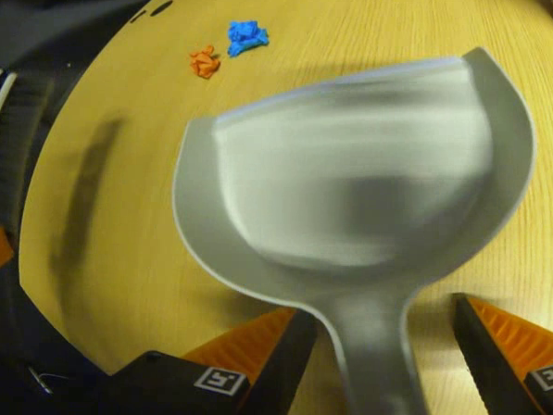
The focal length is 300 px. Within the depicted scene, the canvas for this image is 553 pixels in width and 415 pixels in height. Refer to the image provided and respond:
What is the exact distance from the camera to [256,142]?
0.193 metres

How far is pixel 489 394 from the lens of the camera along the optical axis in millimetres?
69

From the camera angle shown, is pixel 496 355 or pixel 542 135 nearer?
pixel 496 355

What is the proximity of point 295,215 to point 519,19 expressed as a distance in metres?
0.265

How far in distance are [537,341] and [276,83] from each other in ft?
0.796

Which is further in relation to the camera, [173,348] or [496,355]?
[173,348]

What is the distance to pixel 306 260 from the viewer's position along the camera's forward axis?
0.528 ft

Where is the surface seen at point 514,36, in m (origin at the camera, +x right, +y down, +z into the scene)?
(0.175, -0.157, 0.138)

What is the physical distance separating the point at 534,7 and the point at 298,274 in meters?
0.332

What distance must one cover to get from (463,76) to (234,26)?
206 mm

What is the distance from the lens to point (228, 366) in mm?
98

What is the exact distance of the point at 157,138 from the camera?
0.254 metres

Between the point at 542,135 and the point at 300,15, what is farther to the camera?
the point at 300,15

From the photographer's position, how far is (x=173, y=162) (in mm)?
233

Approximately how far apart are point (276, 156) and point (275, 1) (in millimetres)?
232

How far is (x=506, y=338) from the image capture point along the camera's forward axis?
0.080 meters

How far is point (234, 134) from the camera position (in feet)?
0.659

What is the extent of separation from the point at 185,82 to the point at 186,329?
0.243 metres

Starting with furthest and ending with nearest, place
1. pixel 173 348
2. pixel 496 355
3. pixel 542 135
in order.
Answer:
pixel 173 348 > pixel 542 135 > pixel 496 355

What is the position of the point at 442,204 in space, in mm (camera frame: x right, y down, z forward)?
(86, -1, 137)

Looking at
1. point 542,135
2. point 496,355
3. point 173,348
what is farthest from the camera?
point 173,348

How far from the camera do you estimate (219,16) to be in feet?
0.961

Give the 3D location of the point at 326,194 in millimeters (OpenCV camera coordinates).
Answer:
(28, -9, 165)
